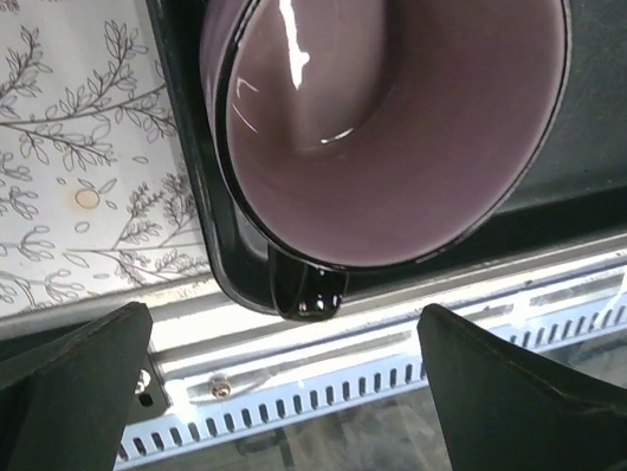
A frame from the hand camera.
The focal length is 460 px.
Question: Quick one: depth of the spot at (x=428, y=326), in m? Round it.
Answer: Roughly 0.14 m.

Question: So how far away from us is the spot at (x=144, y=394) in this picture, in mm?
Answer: The camera is 241 mm from the spot at (x=144, y=394).

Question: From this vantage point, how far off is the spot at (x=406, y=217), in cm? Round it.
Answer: The depth is 14 cm.

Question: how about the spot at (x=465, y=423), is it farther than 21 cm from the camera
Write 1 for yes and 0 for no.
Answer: 0

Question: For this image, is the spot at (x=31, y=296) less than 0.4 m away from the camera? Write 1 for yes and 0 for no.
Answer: 1

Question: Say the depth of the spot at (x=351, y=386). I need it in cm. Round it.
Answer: The depth is 29 cm.

